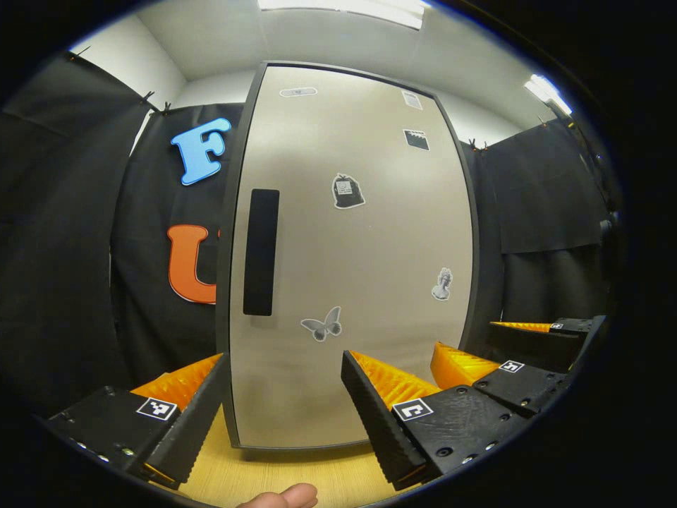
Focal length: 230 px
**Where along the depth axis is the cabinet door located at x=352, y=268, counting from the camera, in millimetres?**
around 286 mm

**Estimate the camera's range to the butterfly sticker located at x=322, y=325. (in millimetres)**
around 269 mm

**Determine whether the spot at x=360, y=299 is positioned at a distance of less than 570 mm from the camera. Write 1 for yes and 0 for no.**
1

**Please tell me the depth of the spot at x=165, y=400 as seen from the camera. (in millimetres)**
around 58 mm

